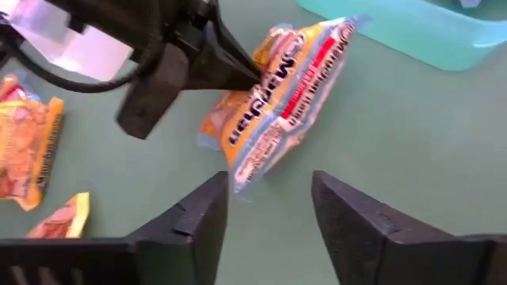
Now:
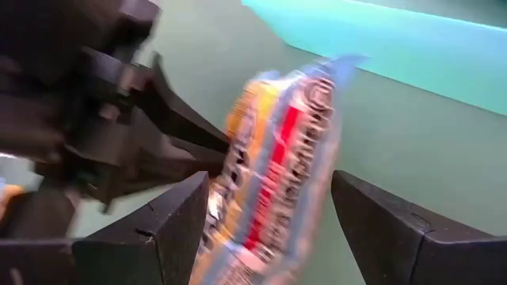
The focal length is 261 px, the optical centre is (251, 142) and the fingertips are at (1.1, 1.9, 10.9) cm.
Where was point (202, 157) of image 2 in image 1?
[241, 68]
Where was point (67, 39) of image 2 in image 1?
out of view
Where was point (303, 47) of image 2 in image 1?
[313, 10]
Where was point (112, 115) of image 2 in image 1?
[193, 21]
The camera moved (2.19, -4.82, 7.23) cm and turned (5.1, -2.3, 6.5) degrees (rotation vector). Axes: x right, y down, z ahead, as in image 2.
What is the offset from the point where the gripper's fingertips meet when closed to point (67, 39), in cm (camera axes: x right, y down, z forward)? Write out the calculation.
Same point in image 1: out of view, so can't triangulate
Depth by eye ≈ 9.6 cm
Right of the camera ≈ -6.9 cm
Down from the camera ≈ -3.8 cm
From the fingertips = (right, down, depth) − fingertips = (-6.9, -3.8, 9.6) − (1.1, 1.9, 10.9) = (-8.0, -5.7, -1.3) cm
If I closed now, would that point be between the fingertips? no
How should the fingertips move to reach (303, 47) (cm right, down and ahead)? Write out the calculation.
Same point in image 1: (313, 10)
Lens distortion: small, but the point shifts too little to triangulate reliably
Depth by eye ≈ 18.3 cm
Right of the camera = (x − centre x) × depth / focal length = (303 − 251) × 18.3 / 261 = 3.6 cm
Down from the camera = (y − centre y) × depth / focal length = (47 − 142) × 18.3 / 261 = -6.7 cm
From the fingertips = (right, down, depth) − fingertips = (3.6, -6.7, 18.3) − (1.1, 1.9, 10.9) = (2.5, -8.6, 7.4) cm
If I closed now, would that point be between the fingertips? no
